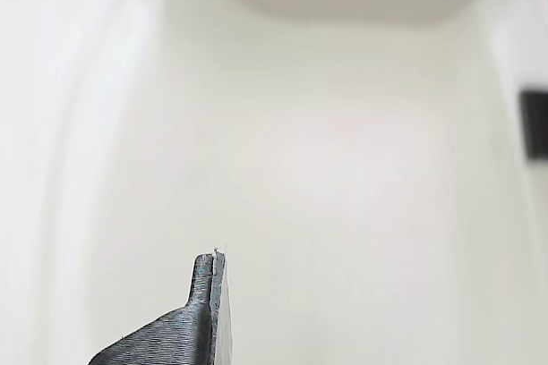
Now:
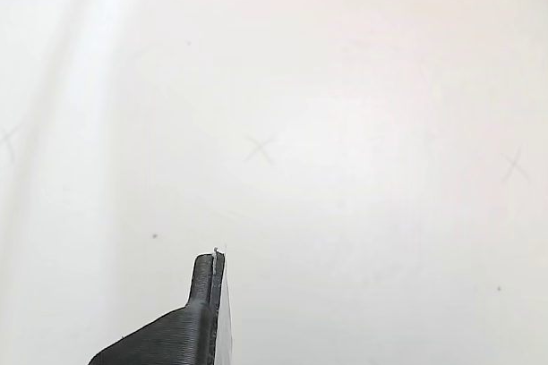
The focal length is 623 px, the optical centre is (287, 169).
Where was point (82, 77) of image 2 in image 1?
[65, 343]
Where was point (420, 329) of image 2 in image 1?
out of view
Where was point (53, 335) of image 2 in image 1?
out of view
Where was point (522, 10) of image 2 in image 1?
[419, 243]
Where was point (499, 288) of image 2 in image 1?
out of view
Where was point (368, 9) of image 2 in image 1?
[276, 271]
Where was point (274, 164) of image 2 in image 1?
out of view
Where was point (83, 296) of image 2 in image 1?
out of view
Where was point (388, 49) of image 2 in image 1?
[291, 309]
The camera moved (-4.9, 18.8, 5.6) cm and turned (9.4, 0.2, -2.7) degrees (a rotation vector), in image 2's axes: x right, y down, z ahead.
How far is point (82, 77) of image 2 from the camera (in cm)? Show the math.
Same point in image 1: (65, 343)
Lens distortion: too large to triangulate
Depth ≈ 25.0 cm
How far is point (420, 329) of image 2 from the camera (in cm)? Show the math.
Same point in image 1: out of view, so can't triangulate
Depth ≈ 22.0 cm
